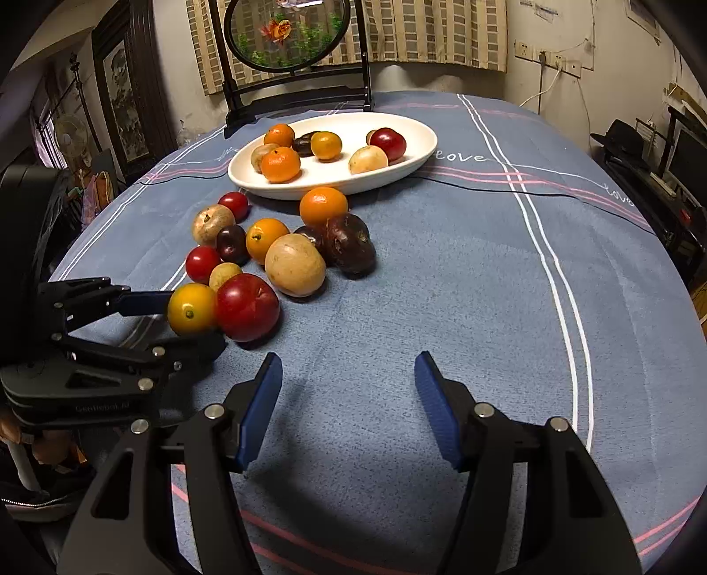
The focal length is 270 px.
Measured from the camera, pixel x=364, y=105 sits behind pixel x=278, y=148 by 0.20 m.
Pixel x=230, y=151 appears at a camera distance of 0.38 m.
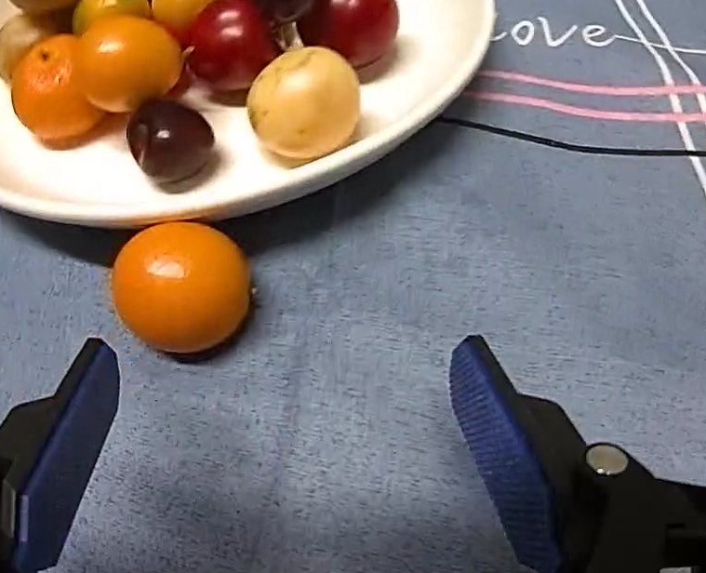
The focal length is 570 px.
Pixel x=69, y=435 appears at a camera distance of 0.09 m.
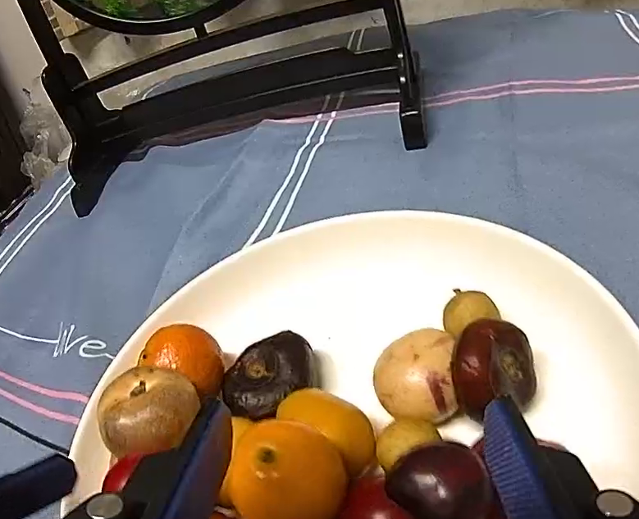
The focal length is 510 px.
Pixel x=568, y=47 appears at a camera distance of 0.39 m.
